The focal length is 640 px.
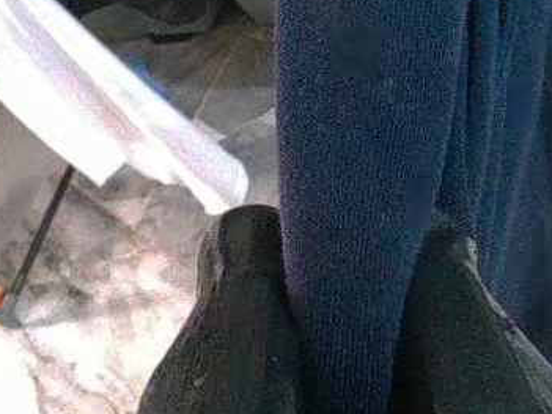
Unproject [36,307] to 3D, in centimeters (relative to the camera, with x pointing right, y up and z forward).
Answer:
(-43.8, -18.4, 117.9)

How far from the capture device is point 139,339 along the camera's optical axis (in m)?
1.046

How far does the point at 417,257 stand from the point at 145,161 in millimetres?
754

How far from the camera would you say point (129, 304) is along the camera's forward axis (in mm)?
1089

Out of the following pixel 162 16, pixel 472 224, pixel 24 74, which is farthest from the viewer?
pixel 162 16

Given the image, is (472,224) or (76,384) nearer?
(472,224)

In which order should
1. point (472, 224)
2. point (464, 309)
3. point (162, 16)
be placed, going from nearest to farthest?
point (464, 309), point (472, 224), point (162, 16)

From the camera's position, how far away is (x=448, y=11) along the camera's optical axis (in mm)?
67

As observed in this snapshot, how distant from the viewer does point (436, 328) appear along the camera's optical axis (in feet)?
0.199

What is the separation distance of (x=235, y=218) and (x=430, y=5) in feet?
0.108

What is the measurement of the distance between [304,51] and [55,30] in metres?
0.691

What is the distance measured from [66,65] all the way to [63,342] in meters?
0.562

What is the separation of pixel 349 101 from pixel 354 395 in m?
0.030

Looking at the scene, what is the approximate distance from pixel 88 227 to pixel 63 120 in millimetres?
490

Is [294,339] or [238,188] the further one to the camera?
[238,188]

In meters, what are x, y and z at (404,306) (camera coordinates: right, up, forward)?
(0.013, -0.010, 0.065)

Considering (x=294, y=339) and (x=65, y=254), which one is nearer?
(x=294, y=339)

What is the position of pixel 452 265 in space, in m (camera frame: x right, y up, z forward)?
(0.018, -0.006, 0.067)

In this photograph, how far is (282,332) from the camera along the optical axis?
6.3cm

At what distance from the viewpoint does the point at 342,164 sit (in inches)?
2.55

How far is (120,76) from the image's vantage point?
72.8cm

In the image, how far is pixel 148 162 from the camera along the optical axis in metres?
0.794

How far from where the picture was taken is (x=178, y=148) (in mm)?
759
